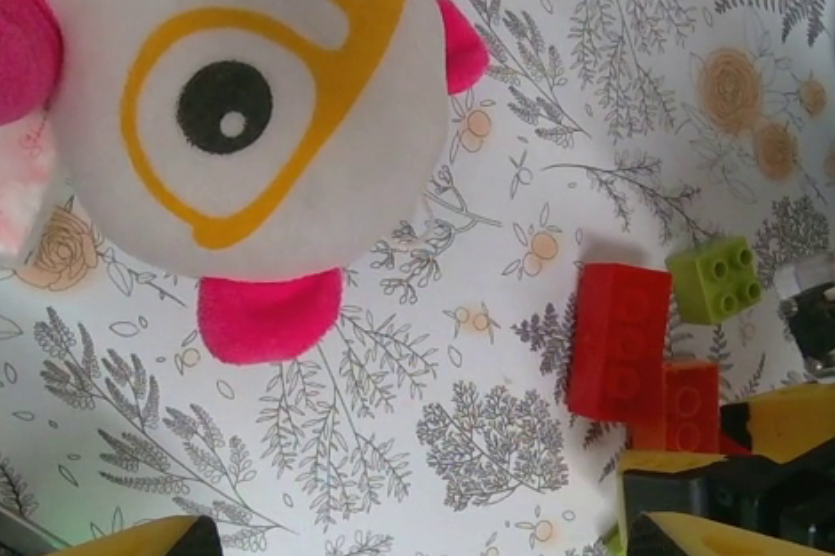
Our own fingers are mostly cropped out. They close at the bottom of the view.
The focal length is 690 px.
Distance from the claw tips to the round-faced pink-and-yellow doll at column 230, row 79 is estimated at 11 cm.
